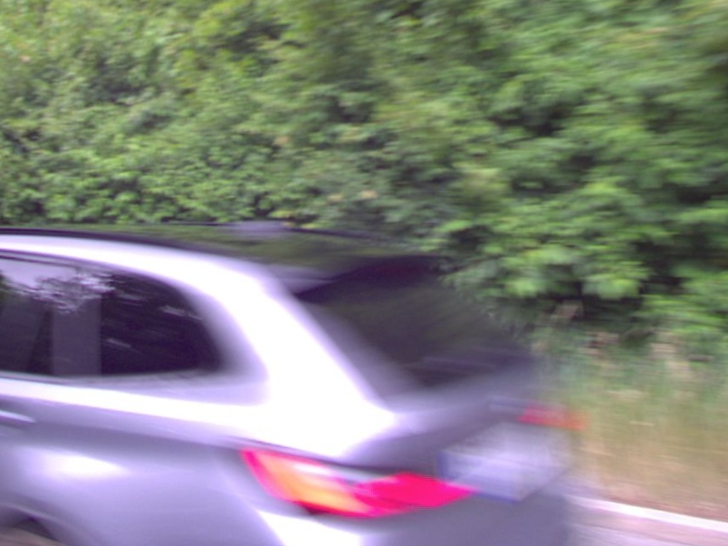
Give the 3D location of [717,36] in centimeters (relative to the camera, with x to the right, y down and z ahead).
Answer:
(179, -121, 507)

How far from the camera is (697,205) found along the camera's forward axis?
5705mm

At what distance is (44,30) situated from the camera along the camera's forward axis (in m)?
8.64

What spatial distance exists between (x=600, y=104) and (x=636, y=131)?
39 cm

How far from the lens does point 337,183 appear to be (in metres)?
6.76

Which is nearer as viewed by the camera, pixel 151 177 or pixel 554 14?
pixel 554 14

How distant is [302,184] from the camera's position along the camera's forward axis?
6856mm

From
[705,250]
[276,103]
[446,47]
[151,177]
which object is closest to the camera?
[705,250]

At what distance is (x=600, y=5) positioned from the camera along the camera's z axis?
22.0 ft

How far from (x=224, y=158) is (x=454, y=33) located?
2.07 metres

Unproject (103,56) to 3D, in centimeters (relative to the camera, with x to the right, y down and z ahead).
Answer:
(-253, -206, 845)

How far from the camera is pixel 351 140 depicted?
6813mm

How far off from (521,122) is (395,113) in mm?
836

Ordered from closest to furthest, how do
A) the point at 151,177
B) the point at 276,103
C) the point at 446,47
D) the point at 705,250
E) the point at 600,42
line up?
the point at 705,250 < the point at 600,42 < the point at 446,47 < the point at 151,177 < the point at 276,103

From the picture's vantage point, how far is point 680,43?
6.09 m

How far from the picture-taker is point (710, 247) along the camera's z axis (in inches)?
233

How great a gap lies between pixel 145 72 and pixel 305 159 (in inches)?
83.5

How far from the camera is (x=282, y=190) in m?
7.25

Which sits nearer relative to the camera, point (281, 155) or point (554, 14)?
point (554, 14)

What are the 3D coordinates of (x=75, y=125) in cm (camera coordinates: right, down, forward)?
(-268, -134, 808)

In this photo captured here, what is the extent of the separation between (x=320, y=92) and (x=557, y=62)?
175 centimetres

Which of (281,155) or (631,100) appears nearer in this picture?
(631,100)

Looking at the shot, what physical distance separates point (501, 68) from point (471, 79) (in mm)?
223
